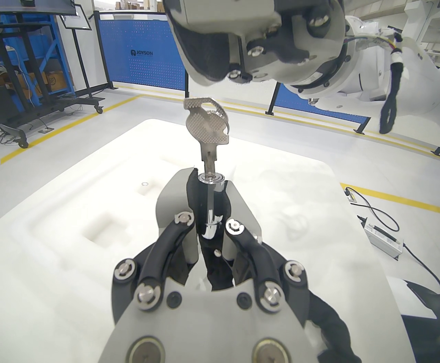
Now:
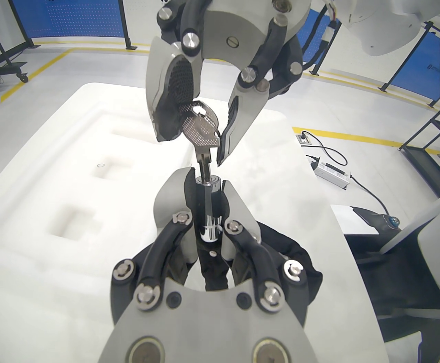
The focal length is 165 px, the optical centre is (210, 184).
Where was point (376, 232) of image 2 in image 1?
[434, 316]
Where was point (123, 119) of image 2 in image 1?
[172, 149]
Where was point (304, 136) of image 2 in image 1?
[348, 193]
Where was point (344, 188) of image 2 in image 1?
[396, 258]
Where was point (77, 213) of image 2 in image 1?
[112, 223]
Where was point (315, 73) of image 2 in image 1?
[360, 132]
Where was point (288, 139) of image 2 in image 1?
[332, 190]
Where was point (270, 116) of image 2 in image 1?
[312, 165]
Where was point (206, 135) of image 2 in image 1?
moved
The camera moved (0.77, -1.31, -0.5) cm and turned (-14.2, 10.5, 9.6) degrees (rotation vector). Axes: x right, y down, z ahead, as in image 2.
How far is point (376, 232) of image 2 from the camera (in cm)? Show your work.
Match in image 1: (434, 316)
Lens distortion: too large to triangulate
Estimated depth: about 54.9 cm
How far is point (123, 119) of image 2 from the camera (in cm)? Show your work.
Match in image 1: (172, 149)
Lens distortion: small
Without the rotation = (172, 149) rotated by (14.2, -10.5, -9.6) degrees = (123, 110)
Parallax in y = 110 - 119 = -9 px, too small to triangulate
Estimated depth: about 32.3 cm
